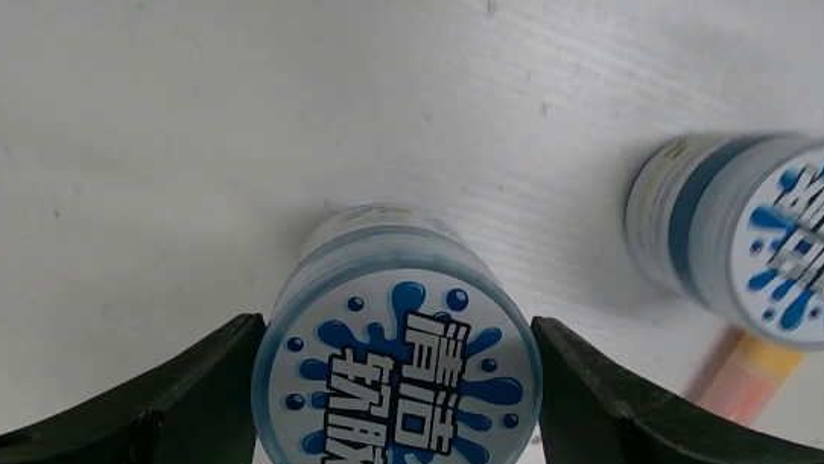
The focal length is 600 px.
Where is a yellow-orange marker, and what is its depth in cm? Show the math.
Position in the image: (757, 365)
Edges: (723, 360), (773, 395)
Apparent span = √((773 - 723)² + (395 - 360)²) = 61 px
Real span ≈ 2.4 cm
Depth = focal length × real span / apparent span = 600 × 2.4 / 61 = 23.6 cm
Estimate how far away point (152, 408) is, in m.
0.087
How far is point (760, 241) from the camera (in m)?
0.167
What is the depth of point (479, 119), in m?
0.222
